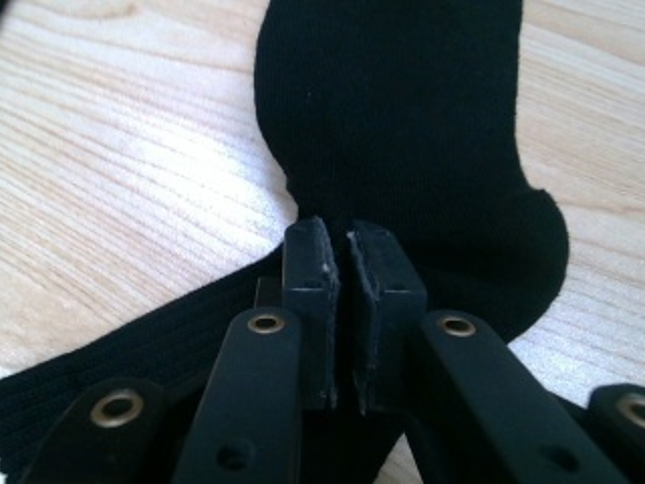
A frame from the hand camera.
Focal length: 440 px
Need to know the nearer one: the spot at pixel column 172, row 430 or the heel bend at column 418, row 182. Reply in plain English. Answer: Between the spot at pixel column 172, row 430 and the heel bend at column 418, row 182, the one more in the foreground is the spot at pixel column 172, row 430.
